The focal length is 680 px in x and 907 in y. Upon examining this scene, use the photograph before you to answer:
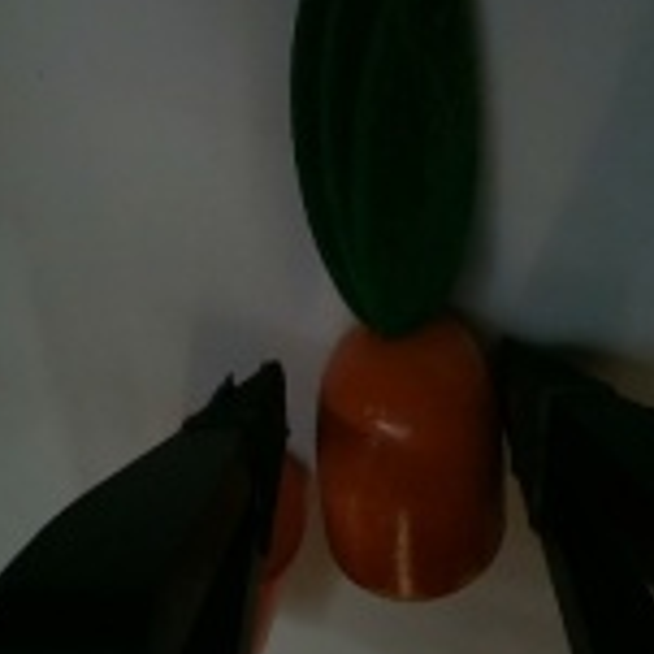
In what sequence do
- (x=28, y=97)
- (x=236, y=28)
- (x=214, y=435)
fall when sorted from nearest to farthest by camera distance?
(x=214, y=435), (x=236, y=28), (x=28, y=97)

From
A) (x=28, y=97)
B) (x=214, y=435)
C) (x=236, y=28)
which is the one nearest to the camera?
(x=214, y=435)

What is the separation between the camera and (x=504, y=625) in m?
0.171

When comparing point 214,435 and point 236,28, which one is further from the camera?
point 236,28

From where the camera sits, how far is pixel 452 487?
0.126 meters

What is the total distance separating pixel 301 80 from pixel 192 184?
48 mm

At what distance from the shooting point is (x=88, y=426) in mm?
206

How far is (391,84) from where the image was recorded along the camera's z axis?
0.111m

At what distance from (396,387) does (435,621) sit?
2.93 inches

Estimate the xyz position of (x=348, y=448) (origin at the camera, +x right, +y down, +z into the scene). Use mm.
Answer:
(4, 17, 130)

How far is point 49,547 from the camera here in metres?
0.082

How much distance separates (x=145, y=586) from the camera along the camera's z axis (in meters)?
0.075

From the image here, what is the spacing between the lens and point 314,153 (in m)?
0.120

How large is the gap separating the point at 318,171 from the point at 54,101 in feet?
0.264

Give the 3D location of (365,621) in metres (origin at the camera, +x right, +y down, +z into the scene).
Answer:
(0.011, 0.062, 0.192)

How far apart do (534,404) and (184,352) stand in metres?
0.094

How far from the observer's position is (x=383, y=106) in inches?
4.38

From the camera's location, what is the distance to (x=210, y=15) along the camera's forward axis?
13.9 cm

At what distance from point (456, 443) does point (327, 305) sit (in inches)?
1.69

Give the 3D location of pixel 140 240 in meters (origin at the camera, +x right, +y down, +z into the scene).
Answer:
(-0.046, -0.016, 0.170)

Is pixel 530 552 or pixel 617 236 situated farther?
pixel 530 552

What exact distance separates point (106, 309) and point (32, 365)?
0.124 feet

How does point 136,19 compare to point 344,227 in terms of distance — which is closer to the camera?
point 344,227
